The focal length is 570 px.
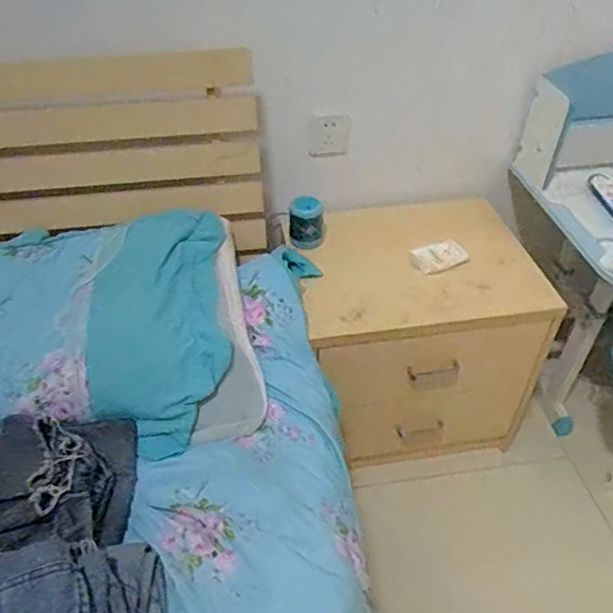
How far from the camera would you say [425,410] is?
1.162m

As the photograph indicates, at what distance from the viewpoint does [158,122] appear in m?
1.068

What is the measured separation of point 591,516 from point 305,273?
0.953 metres

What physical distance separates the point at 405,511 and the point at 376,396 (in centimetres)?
52.6

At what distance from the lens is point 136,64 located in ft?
2.752

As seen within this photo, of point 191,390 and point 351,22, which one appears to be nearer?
point 191,390

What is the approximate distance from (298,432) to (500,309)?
45.5 centimetres

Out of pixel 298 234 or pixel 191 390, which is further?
pixel 298 234

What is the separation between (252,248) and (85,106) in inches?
15.56

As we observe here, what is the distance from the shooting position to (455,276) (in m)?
1.102

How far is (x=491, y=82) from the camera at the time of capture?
1.179m

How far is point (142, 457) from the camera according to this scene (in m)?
0.822

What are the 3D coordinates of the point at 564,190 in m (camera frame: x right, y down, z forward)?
(0.522, -0.235, 1.153)

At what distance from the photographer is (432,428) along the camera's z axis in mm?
1205

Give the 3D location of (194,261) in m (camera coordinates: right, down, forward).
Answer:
(-0.191, -0.076, 0.975)

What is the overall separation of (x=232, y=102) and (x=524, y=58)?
0.594 metres

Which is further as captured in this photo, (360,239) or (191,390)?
(360,239)

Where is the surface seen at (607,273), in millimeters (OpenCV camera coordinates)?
(534, -59, 1010)

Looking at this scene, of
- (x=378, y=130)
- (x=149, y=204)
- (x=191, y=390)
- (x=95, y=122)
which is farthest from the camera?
(x=378, y=130)

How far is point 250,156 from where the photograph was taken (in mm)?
1117

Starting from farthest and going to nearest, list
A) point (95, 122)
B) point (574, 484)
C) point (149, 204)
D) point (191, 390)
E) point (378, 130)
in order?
point (574, 484) → point (378, 130) → point (149, 204) → point (95, 122) → point (191, 390)

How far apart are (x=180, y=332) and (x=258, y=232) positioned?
0.327m

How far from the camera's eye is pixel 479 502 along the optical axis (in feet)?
4.887
